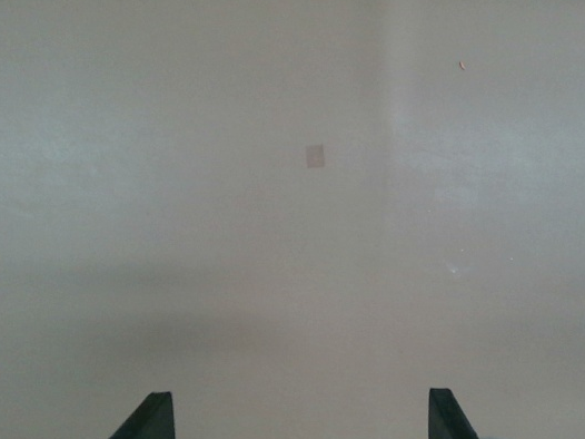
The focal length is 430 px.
whats the distance to the small pale scrap at x=314, y=152 from the gripper fingers
In inches, please.

17.5 in

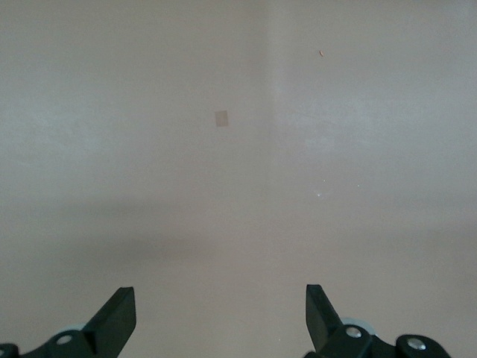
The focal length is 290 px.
whats the distance to the small pale scrap at x=220, y=115 from the gripper fingers
In inches, please.

17.3 in

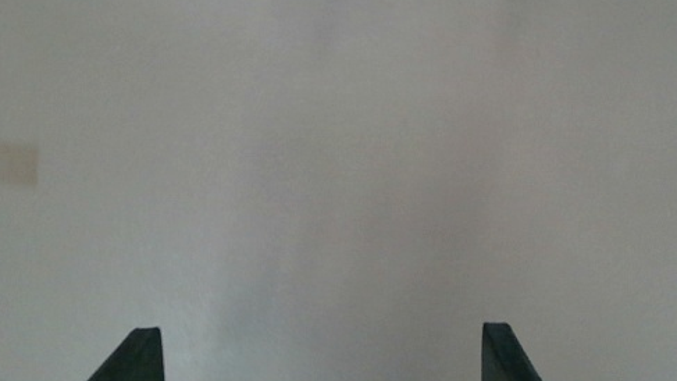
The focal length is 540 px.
whats the distance to the small pale scrap from the gripper fingers
In inches, please.

8.7 in

